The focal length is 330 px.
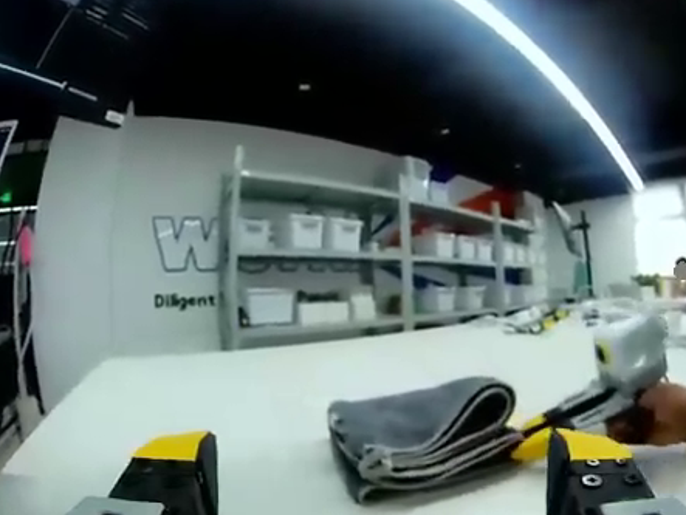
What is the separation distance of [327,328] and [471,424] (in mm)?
2341

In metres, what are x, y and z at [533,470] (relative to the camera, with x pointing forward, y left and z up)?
(0.233, -0.185, -0.208)

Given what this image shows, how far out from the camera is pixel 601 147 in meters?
3.329

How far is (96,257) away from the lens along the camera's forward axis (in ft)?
6.408

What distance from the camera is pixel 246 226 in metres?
2.357

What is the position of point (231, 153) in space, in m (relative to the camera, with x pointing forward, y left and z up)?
(2.802, 1.027, 0.958)

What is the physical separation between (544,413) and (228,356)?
0.938 meters

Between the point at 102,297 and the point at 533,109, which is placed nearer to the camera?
the point at 102,297

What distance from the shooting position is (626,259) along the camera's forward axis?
166.71 inches

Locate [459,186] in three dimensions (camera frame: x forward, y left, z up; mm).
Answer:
(4508, -1654, 1063)

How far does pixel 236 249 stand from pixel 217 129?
4.549 ft

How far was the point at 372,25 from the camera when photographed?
6.359 ft

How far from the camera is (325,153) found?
3.336 m

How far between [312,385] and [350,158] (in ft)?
10.370

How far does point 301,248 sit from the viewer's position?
2370mm

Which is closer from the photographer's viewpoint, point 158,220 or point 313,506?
point 313,506

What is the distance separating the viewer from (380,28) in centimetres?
196.9

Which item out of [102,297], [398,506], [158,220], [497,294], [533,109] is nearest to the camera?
[398,506]

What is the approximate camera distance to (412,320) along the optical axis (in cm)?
284.2

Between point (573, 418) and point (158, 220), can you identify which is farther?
point (158, 220)

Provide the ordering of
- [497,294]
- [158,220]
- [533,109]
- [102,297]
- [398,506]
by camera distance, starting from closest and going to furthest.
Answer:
[398,506]
[102,297]
[158,220]
[533,109]
[497,294]

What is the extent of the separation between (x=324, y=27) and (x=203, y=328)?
97.91 inches

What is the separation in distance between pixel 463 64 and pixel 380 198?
4.778 ft
